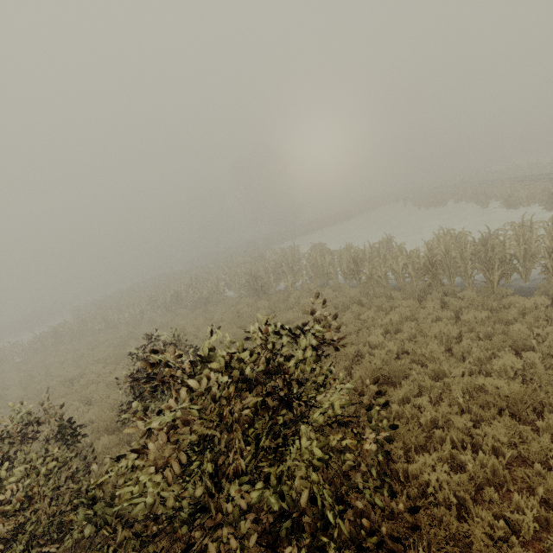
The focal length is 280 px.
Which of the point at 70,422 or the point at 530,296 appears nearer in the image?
the point at 70,422

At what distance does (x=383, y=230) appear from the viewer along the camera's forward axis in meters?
29.1

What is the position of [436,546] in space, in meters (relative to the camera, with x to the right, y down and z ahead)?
(2.09, 3.52, 3.61)

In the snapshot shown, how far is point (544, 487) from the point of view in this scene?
3779 millimetres

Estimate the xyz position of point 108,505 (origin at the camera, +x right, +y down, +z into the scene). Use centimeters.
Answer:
(-218, 296, 358)

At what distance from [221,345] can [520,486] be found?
9.27 m

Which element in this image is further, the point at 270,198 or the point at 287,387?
the point at 270,198

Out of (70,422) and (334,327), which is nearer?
(334,327)

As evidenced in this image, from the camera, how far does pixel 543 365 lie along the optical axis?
5887 millimetres

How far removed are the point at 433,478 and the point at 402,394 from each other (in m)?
2.11

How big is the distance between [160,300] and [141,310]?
73.7 inches

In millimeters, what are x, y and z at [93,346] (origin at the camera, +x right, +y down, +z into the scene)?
(-11938, 4544, 18062)

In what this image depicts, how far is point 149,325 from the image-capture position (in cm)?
1942

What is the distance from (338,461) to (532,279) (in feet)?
31.5

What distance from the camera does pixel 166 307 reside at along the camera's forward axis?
21641 millimetres

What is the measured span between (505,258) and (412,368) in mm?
5980

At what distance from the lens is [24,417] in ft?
18.5

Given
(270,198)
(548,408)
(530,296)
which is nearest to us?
(548,408)

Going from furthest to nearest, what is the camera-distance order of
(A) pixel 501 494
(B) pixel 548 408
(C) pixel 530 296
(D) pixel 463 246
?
(D) pixel 463 246 > (C) pixel 530 296 > (B) pixel 548 408 > (A) pixel 501 494

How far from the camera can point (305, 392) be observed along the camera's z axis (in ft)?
13.7
